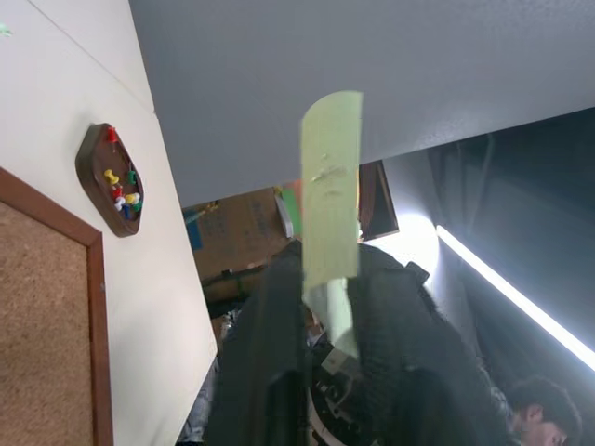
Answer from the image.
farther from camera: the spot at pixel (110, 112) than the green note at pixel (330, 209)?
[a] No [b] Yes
[b]
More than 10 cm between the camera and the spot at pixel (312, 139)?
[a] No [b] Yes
[a]
